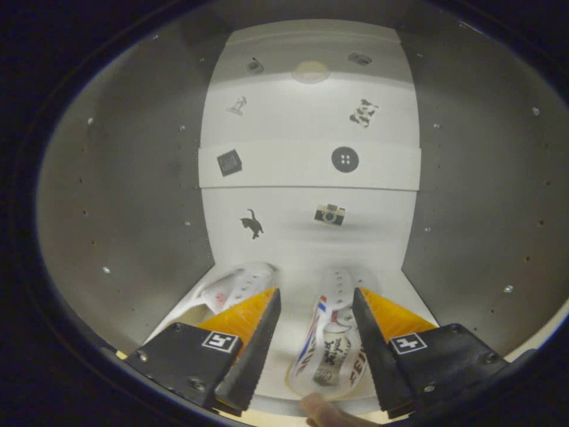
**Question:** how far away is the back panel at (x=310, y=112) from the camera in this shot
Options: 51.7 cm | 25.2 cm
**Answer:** 25.2 cm

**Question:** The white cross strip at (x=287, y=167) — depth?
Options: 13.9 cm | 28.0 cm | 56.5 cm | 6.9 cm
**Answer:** 28.0 cm

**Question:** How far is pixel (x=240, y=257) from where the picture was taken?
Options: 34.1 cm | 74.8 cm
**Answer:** 34.1 cm

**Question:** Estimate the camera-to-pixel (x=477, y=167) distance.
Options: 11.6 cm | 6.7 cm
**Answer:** 11.6 cm

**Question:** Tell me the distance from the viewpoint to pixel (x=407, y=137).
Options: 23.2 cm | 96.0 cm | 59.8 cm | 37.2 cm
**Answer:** 23.2 cm

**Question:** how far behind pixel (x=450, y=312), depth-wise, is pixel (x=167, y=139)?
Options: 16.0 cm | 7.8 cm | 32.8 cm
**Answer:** 7.8 cm

